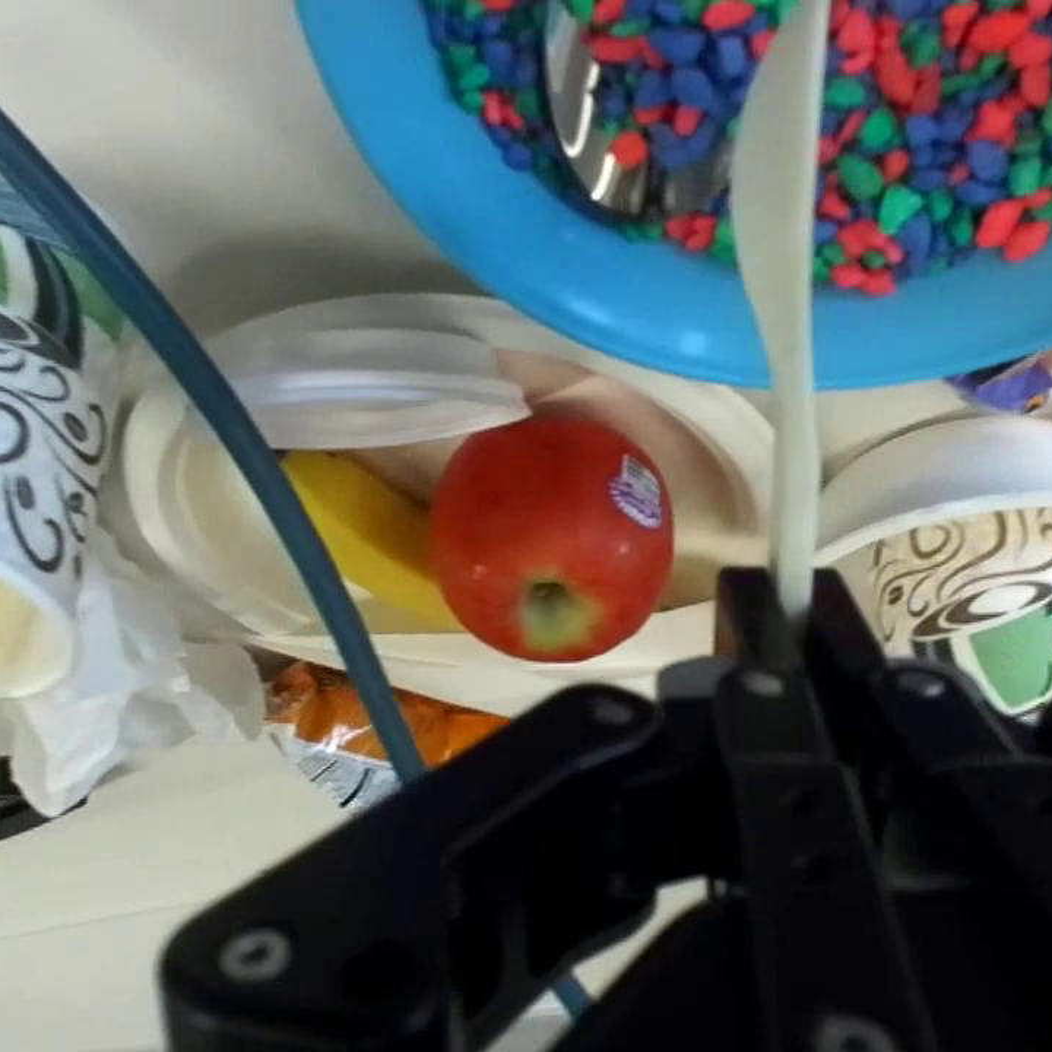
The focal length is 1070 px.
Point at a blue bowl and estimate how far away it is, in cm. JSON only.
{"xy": [642, 301], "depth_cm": 22.4}
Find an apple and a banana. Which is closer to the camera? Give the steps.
Apple: pixel (551, 506), depth ≈ 29.8 cm
Banana: pixel (368, 520), depth ≈ 34.8 cm
Compare the depths: 29.8 < 34.8
Closer: apple
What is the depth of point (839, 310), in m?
0.228
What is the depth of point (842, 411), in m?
0.329
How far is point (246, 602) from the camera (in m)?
0.403
